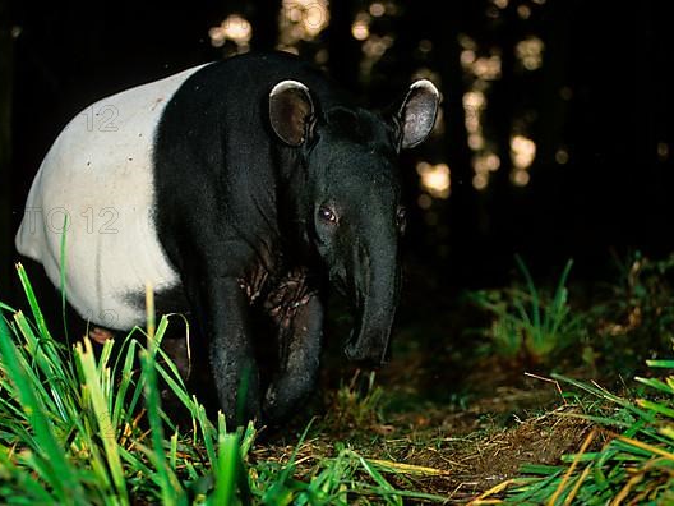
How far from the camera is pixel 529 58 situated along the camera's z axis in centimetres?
1844

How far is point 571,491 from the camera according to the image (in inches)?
88.2

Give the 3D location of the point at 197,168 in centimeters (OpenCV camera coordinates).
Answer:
(-60, -36, 373)

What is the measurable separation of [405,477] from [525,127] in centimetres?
1727

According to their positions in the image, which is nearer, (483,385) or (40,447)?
(40,447)

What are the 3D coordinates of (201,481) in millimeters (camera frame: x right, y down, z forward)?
(-311, 520, 2000)

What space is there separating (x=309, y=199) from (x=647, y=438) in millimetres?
1560

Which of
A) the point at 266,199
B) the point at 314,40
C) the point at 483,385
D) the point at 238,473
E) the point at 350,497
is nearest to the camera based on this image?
the point at 238,473

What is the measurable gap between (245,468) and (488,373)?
395cm

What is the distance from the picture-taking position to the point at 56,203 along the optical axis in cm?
416

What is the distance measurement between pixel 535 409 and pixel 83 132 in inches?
99.3

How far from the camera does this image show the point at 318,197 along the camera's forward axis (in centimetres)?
340

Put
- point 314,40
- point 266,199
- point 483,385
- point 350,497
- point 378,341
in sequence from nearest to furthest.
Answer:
point 350,497 < point 378,341 < point 266,199 < point 483,385 < point 314,40

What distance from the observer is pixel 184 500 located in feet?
6.55

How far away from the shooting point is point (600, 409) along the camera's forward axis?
2.86m

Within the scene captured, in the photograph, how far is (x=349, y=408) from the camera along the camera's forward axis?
15.7ft

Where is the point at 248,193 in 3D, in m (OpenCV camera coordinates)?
(-0.37, -0.25, 3.67)

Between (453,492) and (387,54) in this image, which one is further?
(387,54)

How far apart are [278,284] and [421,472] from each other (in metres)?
1.46

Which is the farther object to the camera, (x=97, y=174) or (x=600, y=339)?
(x=600, y=339)

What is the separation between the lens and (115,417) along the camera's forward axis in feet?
8.02

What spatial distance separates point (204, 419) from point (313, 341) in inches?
61.4

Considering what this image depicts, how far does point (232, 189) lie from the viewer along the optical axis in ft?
12.0
